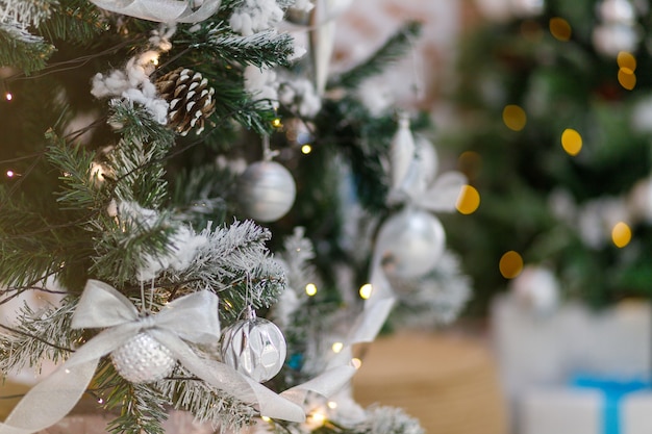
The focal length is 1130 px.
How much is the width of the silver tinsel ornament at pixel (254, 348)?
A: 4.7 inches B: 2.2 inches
B: 2.2 inches
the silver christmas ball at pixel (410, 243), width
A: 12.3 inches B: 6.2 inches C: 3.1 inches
C: 3.1 inches
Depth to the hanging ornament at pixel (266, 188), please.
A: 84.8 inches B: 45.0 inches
B: 45.0 inches
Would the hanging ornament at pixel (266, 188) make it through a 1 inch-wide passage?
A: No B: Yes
A: No
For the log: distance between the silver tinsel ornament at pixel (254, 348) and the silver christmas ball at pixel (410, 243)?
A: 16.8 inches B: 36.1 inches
A: 16.8 inches
